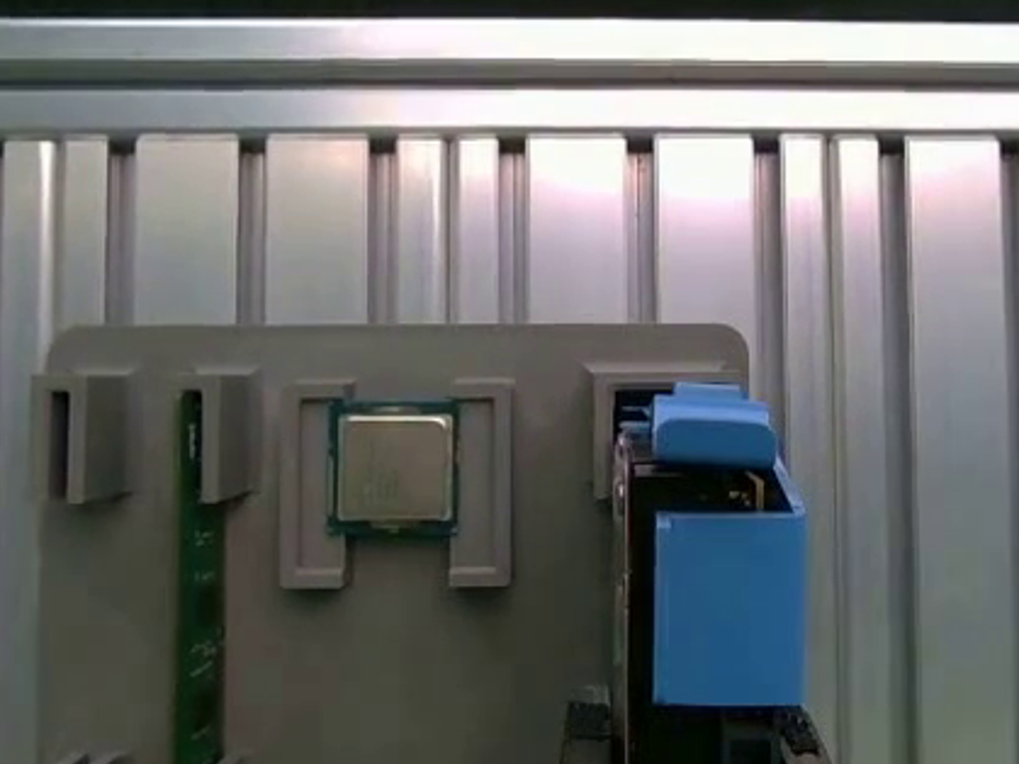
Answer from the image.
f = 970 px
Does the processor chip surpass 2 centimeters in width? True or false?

True.

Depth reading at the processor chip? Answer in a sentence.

The estimated depth of the processor chip from the camera is 27.2 centimeters.

